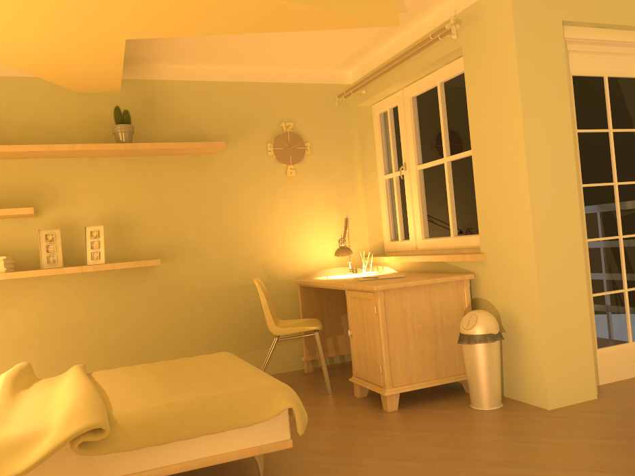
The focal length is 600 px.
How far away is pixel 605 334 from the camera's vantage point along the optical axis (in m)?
3.58

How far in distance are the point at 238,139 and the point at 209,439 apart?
9.24ft

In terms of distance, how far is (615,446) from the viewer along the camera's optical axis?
2.56 metres

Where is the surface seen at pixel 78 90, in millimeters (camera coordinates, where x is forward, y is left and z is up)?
(4026, 1602, 992)

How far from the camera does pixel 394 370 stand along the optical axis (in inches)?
135

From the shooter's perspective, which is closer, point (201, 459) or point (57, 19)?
point (201, 459)

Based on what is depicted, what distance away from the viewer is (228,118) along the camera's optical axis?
4.63m

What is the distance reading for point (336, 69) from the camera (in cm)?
490

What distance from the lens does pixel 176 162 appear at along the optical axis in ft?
14.6

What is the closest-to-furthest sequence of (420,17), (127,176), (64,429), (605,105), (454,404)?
(64,429), (454,404), (605,105), (420,17), (127,176)

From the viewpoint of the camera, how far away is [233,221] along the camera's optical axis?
4.61m

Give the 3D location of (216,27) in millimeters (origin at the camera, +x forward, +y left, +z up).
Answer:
(3125, 530, 1096)

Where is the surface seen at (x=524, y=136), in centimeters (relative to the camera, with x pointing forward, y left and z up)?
(316, -110, 54)

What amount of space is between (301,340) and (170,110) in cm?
204

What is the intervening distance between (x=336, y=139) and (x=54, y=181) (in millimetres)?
2166

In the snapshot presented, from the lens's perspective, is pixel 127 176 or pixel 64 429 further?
pixel 127 176

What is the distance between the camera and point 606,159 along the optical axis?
3649 mm

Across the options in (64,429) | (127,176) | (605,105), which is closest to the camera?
(64,429)

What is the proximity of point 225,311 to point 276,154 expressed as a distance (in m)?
1.29

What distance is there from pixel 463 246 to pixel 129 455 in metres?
2.53

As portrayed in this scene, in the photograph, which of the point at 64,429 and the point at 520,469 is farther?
the point at 520,469

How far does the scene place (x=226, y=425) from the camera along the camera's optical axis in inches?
89.7

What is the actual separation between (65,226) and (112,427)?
7.84 feet
